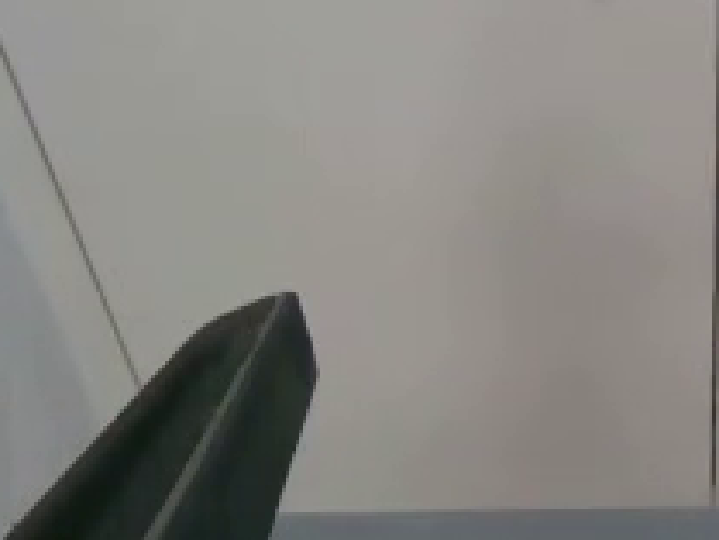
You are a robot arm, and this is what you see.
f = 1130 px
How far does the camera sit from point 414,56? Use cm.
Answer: Estimated at 65.3 centimeters.
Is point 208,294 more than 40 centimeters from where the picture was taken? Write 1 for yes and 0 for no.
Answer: 1
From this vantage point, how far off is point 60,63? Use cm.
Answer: That's 69.4 centimeters.
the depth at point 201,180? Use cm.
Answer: 72.6 centimeters or so.
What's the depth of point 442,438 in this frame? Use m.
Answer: Looks like 0.829 meters.
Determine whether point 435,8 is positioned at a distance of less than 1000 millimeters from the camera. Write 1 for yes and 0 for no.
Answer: 1
